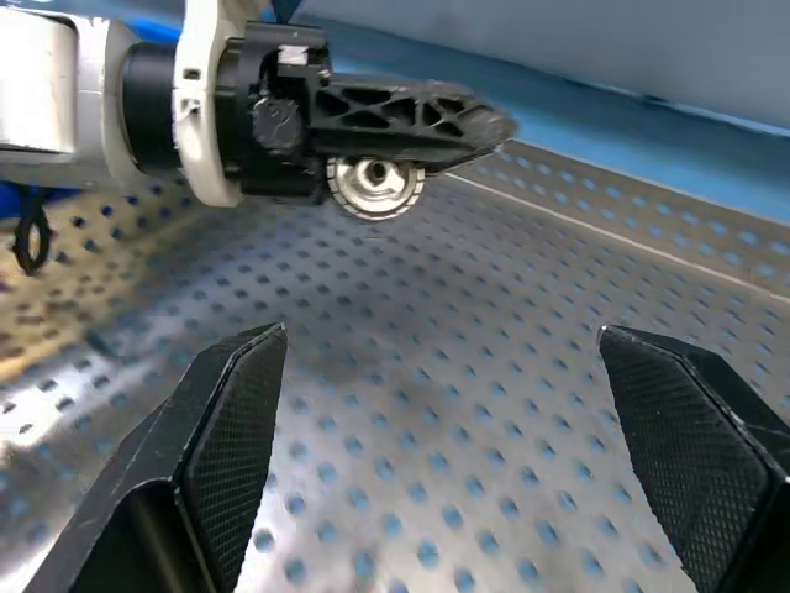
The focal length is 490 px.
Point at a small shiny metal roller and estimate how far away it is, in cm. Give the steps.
Location: (377, 182)
Endpoints: (330, 189), (421, 189)
Apparent span = 421 - 330 = 91 px
Real span: about 3.2 cm
Depth = focal length * real span / apparent span = 490 * 3.2 / 91 = 17.2 cm
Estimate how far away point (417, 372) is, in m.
0.223
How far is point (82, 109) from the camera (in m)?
0.144
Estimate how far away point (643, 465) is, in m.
0.086
